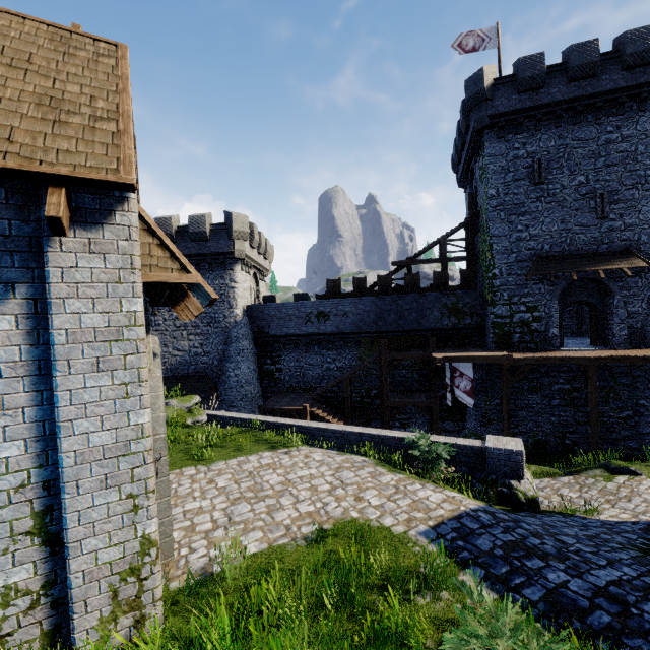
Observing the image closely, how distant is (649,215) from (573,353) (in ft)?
29.2

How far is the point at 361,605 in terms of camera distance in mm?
4660

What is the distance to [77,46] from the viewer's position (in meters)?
5.21

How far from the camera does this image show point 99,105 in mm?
4582

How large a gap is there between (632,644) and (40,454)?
24.8 feet

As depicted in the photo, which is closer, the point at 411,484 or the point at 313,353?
the point at 411,484

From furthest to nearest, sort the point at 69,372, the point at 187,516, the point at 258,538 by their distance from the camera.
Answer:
1. the point at 187,516
2. the point at 258,538
3. the point at 69,372

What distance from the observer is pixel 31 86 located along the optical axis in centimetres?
428

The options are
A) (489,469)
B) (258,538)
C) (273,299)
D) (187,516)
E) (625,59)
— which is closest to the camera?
(258,538)

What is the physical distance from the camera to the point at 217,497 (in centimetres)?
777

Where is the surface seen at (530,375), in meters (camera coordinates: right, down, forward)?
(12.44, 3.04, 19.66)

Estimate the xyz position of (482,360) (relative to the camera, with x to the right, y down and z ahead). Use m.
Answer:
(8.76, 1.94, 18.03)

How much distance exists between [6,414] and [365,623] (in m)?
5.26

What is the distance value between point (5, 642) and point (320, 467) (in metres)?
6.36

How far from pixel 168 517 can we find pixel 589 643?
20.2 ft

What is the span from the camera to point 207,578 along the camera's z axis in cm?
492

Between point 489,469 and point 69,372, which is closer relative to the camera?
point 69,372

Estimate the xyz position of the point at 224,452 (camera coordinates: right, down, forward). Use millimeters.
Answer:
(-3218, 4100, 10453)

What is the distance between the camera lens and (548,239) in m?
19.5

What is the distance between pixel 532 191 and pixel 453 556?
2126 cm

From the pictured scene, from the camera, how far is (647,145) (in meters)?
18.0

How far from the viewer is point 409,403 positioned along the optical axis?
2083 cm

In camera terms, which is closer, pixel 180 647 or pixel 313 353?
pixel 180 647
